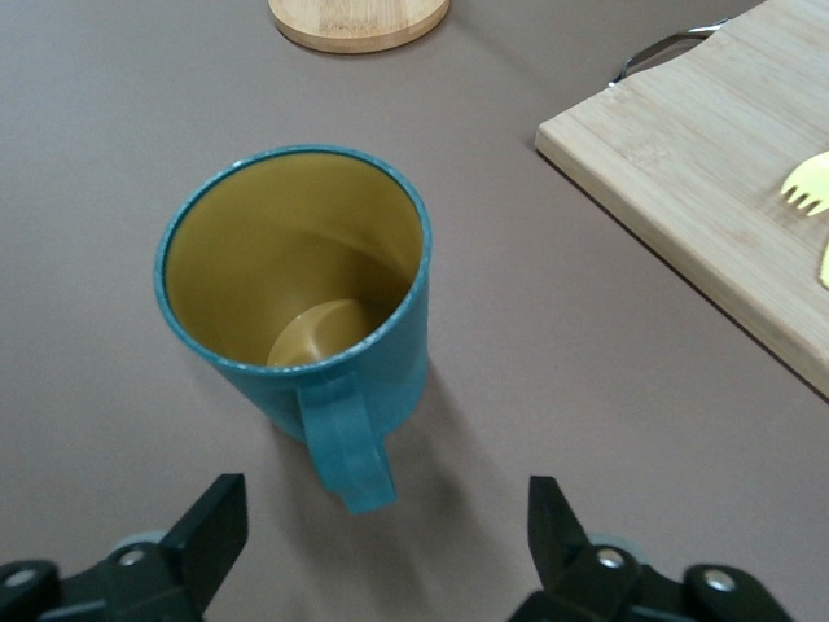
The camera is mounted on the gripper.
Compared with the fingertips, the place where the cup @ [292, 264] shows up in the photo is higher.
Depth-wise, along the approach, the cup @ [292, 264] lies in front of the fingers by 5.7 cm.
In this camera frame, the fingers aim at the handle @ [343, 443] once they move up.
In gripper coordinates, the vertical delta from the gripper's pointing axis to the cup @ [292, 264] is 7.9 cm up.
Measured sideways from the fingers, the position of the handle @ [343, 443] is 1.0 cm to the left.
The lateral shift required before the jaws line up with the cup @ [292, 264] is 4.4 cm to the left.
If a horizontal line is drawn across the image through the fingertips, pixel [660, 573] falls below it.
